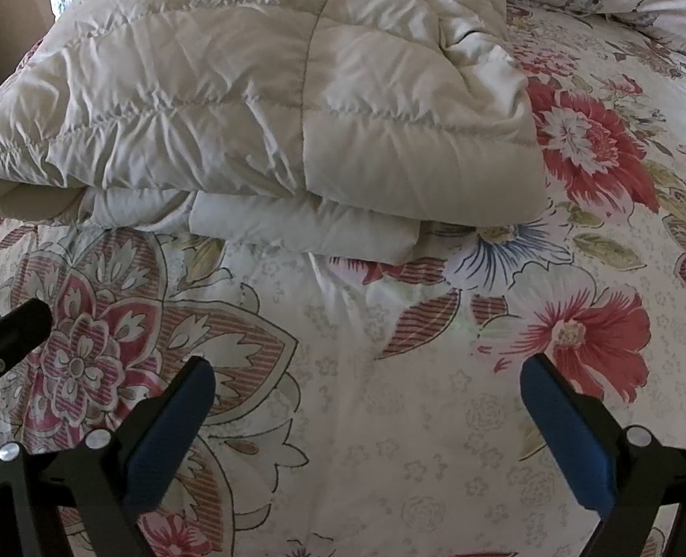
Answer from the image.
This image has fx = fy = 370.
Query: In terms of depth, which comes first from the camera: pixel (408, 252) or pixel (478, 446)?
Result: pixel (478, 446)
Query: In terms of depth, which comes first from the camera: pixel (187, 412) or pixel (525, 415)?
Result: pixel (187, 412)
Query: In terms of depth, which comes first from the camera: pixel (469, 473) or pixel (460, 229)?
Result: pixel (469, 473)
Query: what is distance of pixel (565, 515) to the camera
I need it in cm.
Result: 9.4 cm
